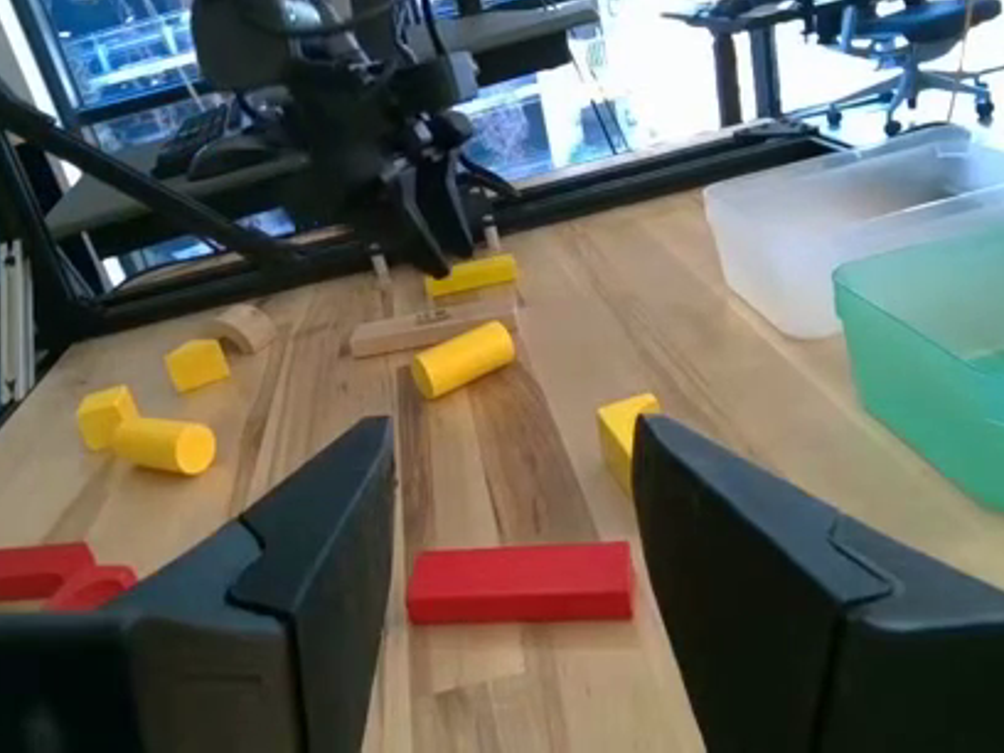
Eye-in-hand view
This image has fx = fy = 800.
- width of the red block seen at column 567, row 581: 1.1 inches
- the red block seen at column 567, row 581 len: 3.5 inches
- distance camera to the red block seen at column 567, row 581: 12.3 inches
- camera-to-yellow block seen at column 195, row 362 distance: 23.2 inches
